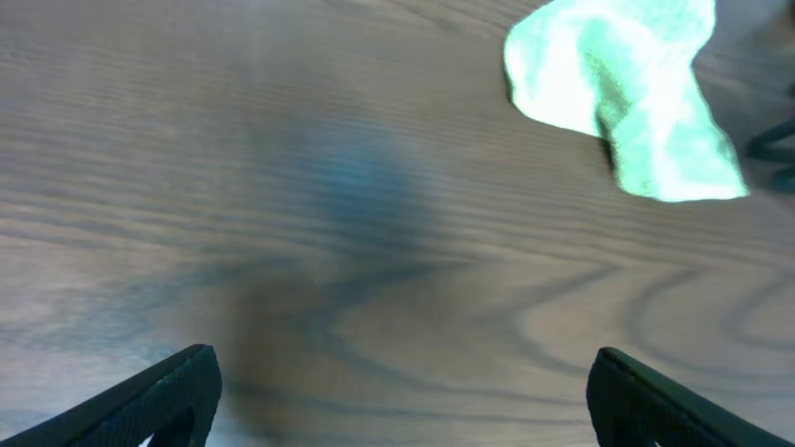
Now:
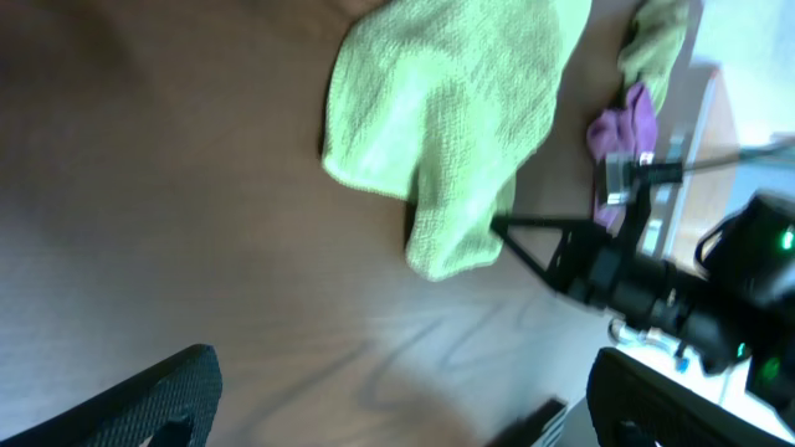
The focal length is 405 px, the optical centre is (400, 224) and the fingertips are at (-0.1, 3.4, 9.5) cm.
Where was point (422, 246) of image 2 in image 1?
[631, 157]
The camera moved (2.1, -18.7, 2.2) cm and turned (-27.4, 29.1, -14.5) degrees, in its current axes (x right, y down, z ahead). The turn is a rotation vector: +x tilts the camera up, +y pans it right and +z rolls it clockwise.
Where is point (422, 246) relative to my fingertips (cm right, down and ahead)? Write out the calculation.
Same point in image 1: (631, 157)
Lens distortion: small
With the camera's turn undone = (631, 157) rotated by (27.4, -29.1, 14.5) degrees = (455, -8)
Parallax in y = -8 - 246 = -254 px
Pixels from centre = -8 - 224 = -232 px
Depth = (focal length * move down - pixels from centre * move ahead) / parallax = (405 * (-18.7) - (-232) * 2.2) / (-254) = (-7573.5 - (-510.4)) / (-254) = -7063.1 / (-254) = 27.8 cm
Right of the camera = (x - centre x) * depth / focal length = (422 - 400) * 27.8 / 405 = 1.5 cm
Down from the camera = (y - centre y) * depth / focal length = (246 - 224) * 27.8 / 405 = 1.5 cm
Offset = (right, down, depth) - fingertips = (1.5, 1.5, 27.8) - (-0.1, 3.4, 9.5) = (1.6, -1.9, 18.3) cm
Between the fingers? no
